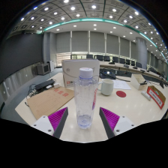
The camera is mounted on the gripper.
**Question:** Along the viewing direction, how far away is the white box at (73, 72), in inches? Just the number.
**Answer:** 19.9

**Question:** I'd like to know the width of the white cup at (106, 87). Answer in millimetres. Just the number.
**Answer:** 83

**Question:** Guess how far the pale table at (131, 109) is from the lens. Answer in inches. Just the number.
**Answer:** 11.8

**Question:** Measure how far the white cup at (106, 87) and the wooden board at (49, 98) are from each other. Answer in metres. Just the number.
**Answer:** 0.390

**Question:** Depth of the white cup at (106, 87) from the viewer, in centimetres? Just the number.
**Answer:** 41.1

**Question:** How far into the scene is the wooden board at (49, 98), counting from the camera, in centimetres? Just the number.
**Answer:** 39.5

